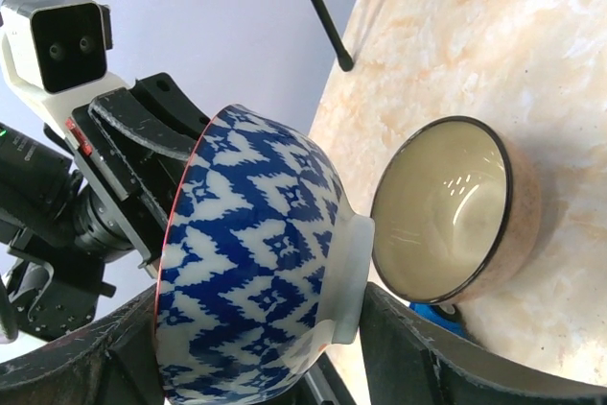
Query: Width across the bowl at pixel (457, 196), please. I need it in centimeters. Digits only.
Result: 12.2
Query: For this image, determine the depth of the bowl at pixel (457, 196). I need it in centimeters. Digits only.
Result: 33.3
